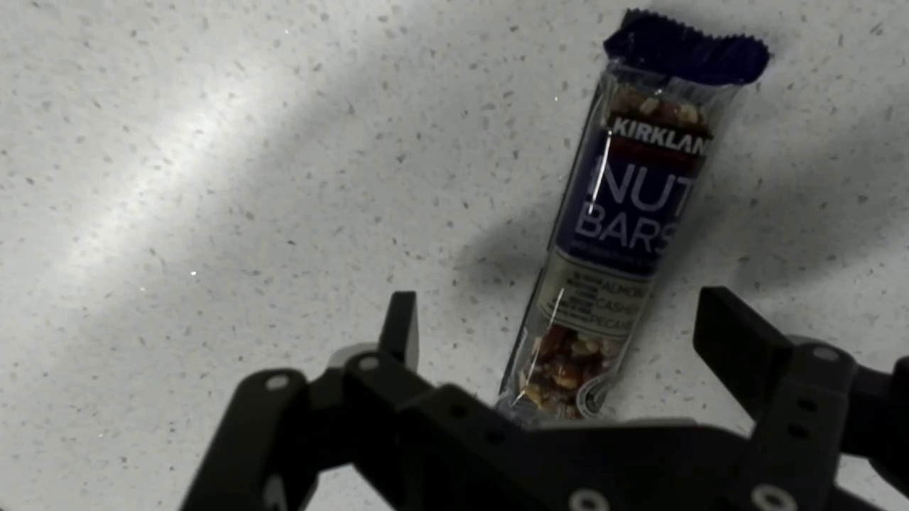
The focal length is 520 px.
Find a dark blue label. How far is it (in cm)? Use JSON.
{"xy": [629, 196], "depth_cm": 15.2}
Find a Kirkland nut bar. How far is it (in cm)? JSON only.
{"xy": [677, 72], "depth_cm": 14.3}
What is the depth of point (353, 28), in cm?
15.8
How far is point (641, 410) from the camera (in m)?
0.202
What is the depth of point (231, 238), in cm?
18.6
